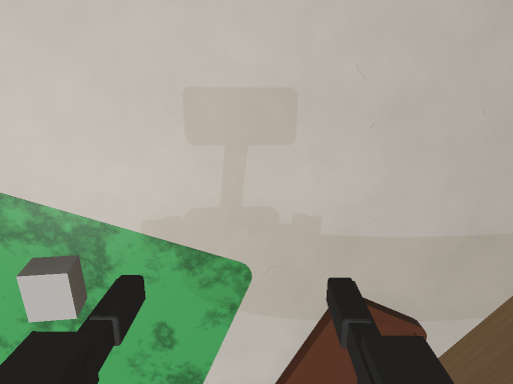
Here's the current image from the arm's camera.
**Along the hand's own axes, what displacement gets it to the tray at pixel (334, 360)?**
Right: 8.5 centimeters, down: 17.1 centimeters and forward: 14.7 centimeters.

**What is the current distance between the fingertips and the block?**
17.0 centimeters.

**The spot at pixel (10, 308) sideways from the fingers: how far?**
Left: 19.0 centimeters.

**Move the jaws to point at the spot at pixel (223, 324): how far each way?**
Left: 2.1 centimeters and down: 11.7 centimeters.

